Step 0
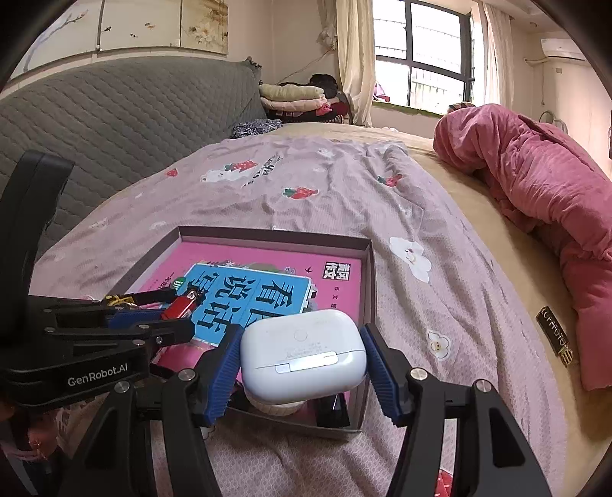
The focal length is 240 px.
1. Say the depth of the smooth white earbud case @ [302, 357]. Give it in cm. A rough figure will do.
Looking through the camera, the smooth white earbud case @ [302, 357] is about 10 cm away.
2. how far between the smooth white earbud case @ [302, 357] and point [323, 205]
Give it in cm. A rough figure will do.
distance from the smooth white earbud case @ [302, 357] to point [323, 205] is roughly 38 cm
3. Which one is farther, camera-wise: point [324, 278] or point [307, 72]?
Of point [324, 278] and point [307, 72], the one with the larger depth is point [307, 72].
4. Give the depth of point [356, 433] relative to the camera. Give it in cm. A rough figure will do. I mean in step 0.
The camera's distance to point [356, 433] comes out to 12 cm.
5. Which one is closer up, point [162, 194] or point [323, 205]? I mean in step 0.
Of point [162, 194] and point [323, 205], the camera is closer to point [323, 205].
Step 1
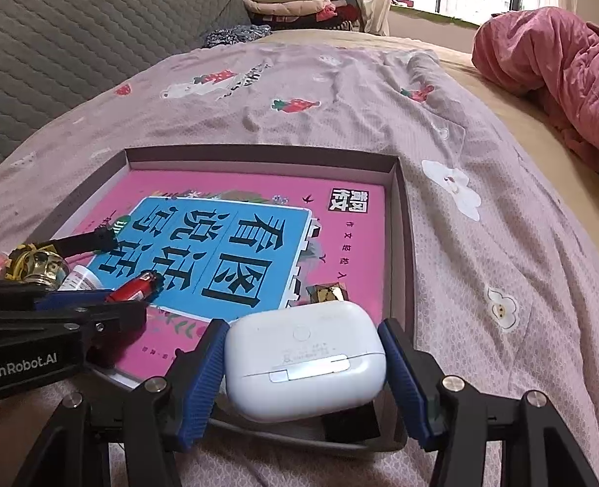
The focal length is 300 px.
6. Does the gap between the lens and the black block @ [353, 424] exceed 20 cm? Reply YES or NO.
NO
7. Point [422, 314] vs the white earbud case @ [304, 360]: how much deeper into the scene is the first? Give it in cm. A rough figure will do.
The front-to-back separation from the white earbud case @ [304, 360] back to point [422, 314] is 7 cm.
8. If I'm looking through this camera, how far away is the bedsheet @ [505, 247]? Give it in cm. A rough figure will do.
The estimated depth of the bedsheet @ [505, 247] from the camera is 22 cm.
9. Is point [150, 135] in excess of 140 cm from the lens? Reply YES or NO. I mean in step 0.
NO
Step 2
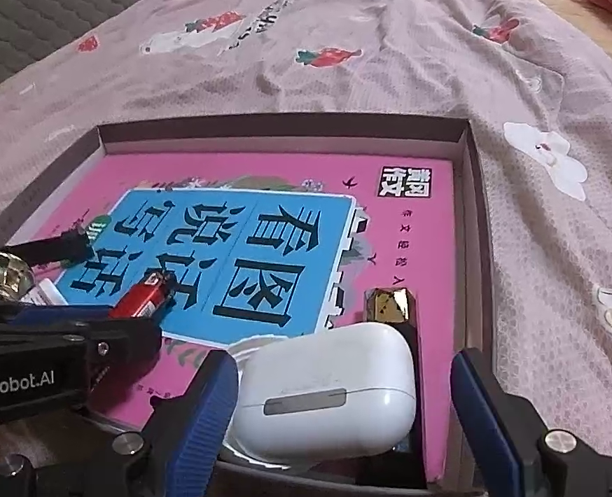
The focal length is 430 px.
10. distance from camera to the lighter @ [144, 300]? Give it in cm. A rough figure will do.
In camera coordinates, the lighter @ [144, 300] has a depth of 19 cm.
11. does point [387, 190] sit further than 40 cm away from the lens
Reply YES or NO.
NO
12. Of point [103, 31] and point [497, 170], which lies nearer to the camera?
Of point [497, 170] and point [103, 31], the one nearer the lens is point [497, 170].
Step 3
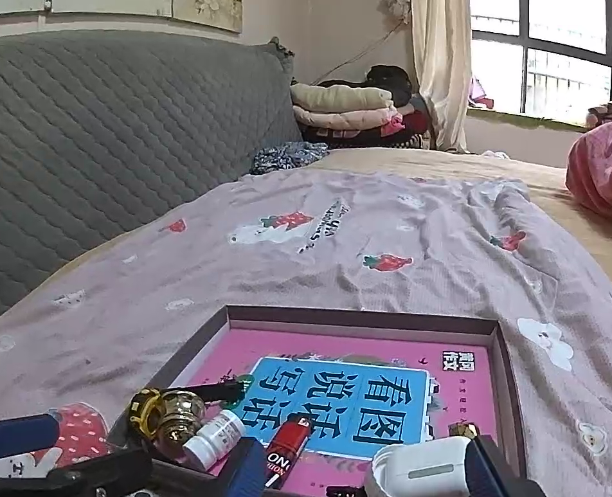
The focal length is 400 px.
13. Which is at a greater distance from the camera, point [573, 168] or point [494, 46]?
Of the pair point [573, 168] and point [494, 46], the one farther out is point [494, 46].
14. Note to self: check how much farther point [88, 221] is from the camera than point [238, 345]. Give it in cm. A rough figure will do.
The depth offset of point [88, 221] relative to point [238, 345] is 40 cm.
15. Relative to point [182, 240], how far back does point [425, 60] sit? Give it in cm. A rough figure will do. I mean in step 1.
Point [425, 60] is farther from the camera than point [182, 240] by 34 cm.
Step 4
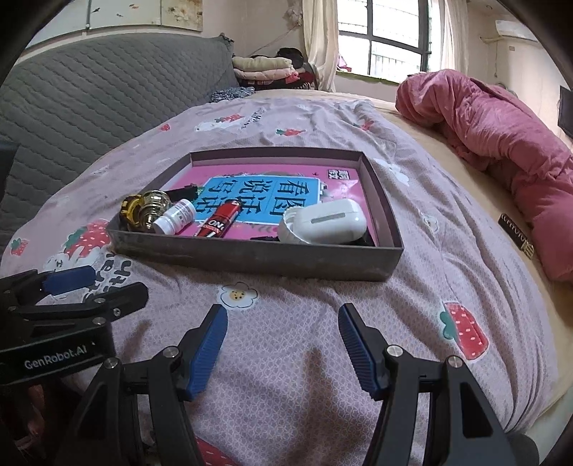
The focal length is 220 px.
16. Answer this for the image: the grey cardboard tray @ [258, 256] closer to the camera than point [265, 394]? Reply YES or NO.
NO
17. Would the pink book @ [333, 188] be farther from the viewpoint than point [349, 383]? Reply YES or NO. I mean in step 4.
YES
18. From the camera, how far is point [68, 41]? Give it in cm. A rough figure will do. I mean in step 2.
Relative to the camera, point [68, 41] sits at a depth of 78 cm.
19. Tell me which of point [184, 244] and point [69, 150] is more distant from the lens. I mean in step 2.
Of the two, point [184, 244] and point [69, 150], the farther is point [69, 150].
